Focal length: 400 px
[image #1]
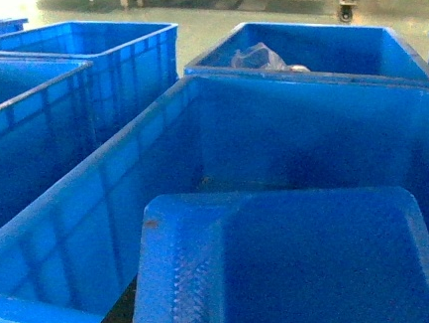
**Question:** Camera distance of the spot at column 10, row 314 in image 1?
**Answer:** ~6.9 inches.

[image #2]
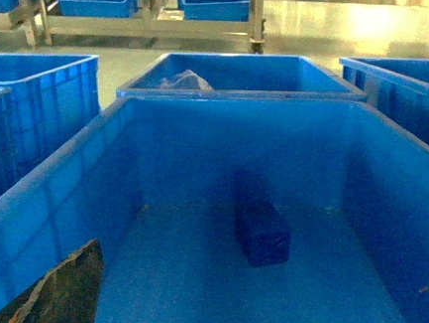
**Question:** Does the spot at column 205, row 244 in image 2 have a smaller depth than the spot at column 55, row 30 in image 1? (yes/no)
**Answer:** Yes.

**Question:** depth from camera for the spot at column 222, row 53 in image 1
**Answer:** ~28.5 inches.

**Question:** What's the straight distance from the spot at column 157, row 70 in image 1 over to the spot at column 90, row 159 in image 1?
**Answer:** ~24.5 inches.

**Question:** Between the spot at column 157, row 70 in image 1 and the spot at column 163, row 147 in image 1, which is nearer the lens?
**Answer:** The spot at column 163, row 147 in image 1.

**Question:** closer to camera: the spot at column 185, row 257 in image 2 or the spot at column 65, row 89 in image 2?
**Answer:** The spot at column 185, row 257 in image 2.

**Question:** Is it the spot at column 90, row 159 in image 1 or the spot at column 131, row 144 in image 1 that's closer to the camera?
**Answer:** The spot at column 90, row 159 in image 1.

